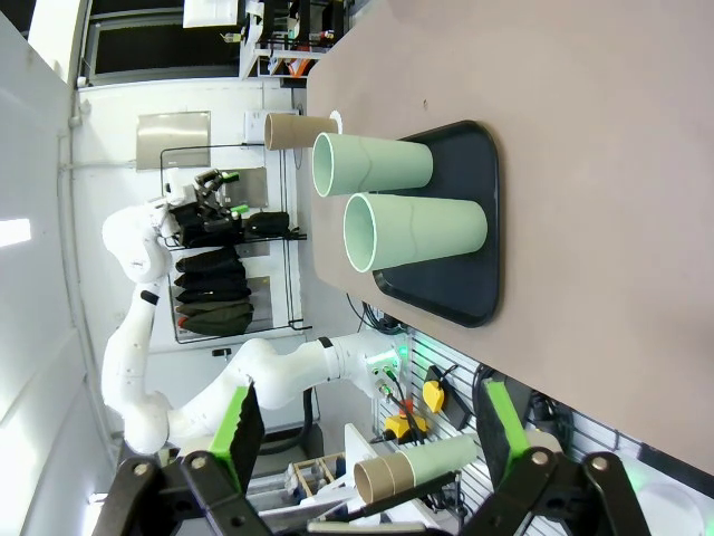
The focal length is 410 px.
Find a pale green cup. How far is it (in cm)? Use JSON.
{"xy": [391, 231], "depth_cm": 41.0}
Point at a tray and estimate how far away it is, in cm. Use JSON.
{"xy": [457, 289], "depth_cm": 54.7}
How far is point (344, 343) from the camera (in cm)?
100.0
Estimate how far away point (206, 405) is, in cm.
85.4
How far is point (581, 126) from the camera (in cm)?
32.6
